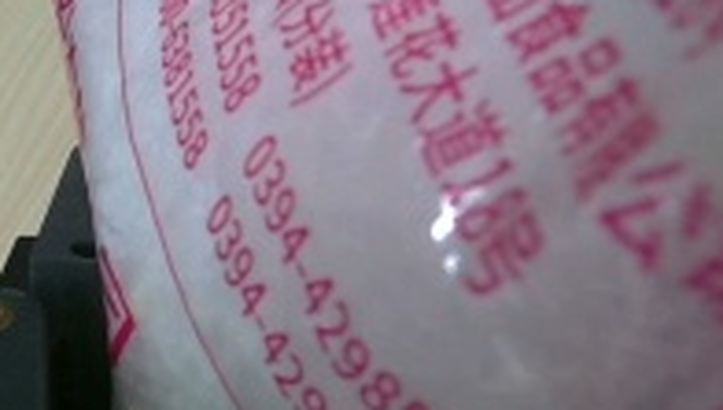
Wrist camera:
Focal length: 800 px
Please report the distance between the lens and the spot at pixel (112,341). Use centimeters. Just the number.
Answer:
7.8
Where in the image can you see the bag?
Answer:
(540,123)
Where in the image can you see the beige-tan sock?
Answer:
Not visible.
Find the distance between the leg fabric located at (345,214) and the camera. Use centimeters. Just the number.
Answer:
Leg fabric not visible.
